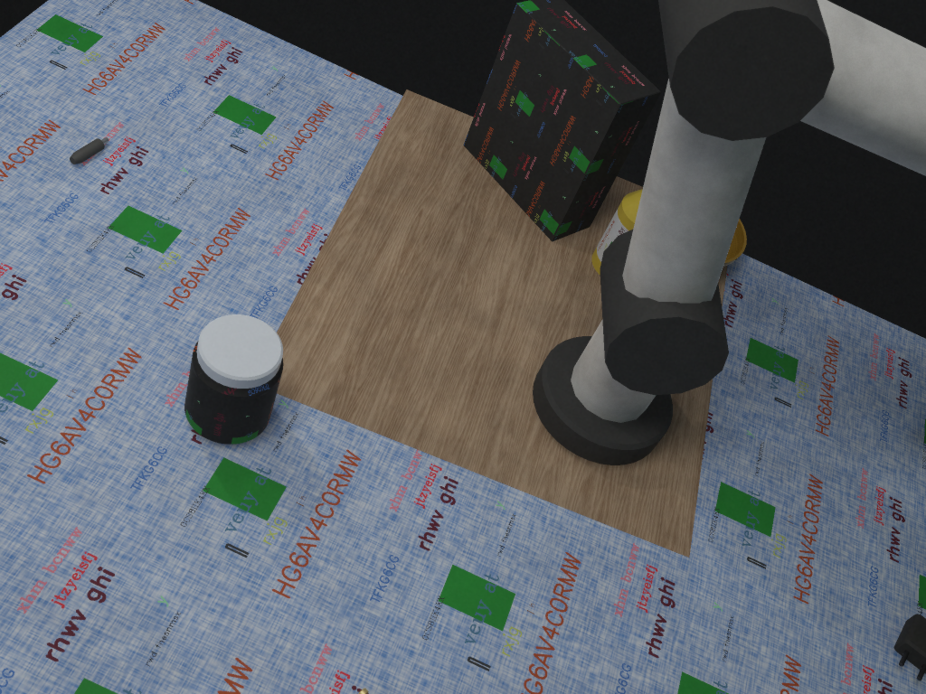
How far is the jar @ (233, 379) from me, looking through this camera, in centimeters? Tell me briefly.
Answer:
About 85.7 centimeters from the camera.
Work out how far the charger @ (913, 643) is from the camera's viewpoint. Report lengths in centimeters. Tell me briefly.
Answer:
97.8 centimeters, roughly.
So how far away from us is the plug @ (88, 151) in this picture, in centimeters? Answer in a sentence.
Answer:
That's 108.2 centimeters.
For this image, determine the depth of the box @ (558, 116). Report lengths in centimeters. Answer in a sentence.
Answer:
I'd estimate 113.8 centimeters.
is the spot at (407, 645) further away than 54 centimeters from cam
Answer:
yes
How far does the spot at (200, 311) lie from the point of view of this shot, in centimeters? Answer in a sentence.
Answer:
It's roughly 101.0 centimeters from the lens.
